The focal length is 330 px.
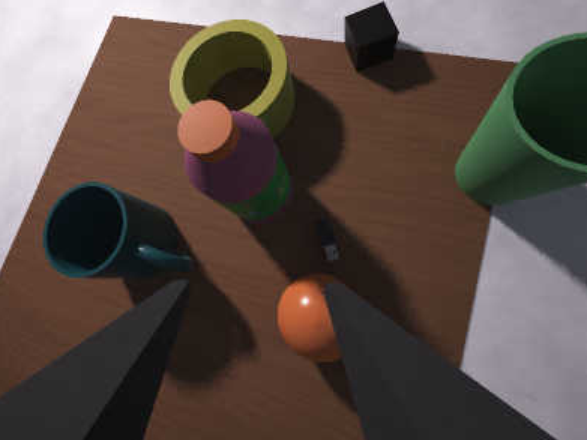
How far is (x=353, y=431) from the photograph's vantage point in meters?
0.244

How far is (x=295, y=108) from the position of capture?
11.55 inches

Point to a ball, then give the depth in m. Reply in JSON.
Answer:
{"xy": [308, 319], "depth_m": 0.206}

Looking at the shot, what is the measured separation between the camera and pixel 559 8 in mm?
280

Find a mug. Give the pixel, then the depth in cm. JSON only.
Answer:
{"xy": [98, 230], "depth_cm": 27.0}

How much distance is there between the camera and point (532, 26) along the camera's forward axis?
0.280 meters

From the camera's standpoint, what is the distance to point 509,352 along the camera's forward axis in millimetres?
243

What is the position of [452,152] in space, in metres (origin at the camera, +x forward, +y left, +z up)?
(0.270, -0.123, 0.054)

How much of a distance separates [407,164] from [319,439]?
0.701 feet

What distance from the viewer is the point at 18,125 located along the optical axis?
334 millimetres

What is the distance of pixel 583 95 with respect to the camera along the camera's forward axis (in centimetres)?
19.4

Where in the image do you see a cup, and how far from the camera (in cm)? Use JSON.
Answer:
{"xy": [565, 116], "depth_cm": 21.1}

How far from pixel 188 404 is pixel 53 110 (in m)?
0.329

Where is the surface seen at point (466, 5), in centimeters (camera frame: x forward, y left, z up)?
(29.1, -14.8, 18.7)

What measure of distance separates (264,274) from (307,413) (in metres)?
0.103

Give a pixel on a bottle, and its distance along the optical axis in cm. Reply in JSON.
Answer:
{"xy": [234, 161], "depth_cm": 17.8}

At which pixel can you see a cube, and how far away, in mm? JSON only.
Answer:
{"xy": [370, 36], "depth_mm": 261}

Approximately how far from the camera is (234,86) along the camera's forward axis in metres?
0.306

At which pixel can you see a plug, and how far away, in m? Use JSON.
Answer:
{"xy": [326, 238], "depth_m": 0.257}
